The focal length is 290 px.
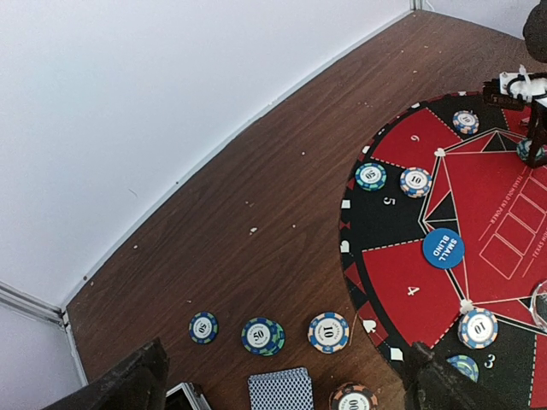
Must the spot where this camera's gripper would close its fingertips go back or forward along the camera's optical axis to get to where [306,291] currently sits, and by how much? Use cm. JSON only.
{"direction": "forward", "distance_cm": 22.0}

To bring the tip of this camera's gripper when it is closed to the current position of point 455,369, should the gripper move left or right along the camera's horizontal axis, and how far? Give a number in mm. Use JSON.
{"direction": "right", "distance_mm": 52}

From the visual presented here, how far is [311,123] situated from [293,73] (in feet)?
0.508

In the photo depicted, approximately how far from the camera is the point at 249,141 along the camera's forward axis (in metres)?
0.478

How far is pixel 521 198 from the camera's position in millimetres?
275

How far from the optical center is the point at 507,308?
224 millimetres

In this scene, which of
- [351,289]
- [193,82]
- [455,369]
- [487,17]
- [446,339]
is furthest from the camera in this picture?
[487,17]

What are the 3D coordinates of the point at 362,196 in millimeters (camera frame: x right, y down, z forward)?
(102, -22, 351)

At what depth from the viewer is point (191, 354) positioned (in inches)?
12.22

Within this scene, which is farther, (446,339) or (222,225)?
(222,225)

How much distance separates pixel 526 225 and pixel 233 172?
420 mm

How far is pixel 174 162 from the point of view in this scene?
0.478 metres

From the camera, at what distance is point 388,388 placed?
0.231 meters

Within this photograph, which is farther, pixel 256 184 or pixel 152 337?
pixel 256 184

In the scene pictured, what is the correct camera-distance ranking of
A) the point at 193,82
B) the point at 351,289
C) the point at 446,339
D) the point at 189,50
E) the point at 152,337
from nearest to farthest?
the point at 446,339
the point at 351,289
the point at 152,337
the point at 189,50
the point at 193,82

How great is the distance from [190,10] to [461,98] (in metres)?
0.451

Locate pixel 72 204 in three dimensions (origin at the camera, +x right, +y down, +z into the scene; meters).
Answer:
(-0.343, -0.015, 0.387)

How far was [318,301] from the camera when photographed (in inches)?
11.90

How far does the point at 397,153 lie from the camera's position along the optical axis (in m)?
0.368

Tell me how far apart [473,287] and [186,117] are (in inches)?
18.74

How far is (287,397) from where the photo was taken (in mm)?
241

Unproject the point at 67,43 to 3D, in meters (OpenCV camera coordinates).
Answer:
(-0.284, -0.226, 0.264)

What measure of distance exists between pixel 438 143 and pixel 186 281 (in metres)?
0.398

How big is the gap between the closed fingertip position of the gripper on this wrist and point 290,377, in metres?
0.196

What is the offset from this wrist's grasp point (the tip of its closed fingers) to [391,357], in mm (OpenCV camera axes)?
(106, 88, 152)

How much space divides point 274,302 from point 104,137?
0.347 meters
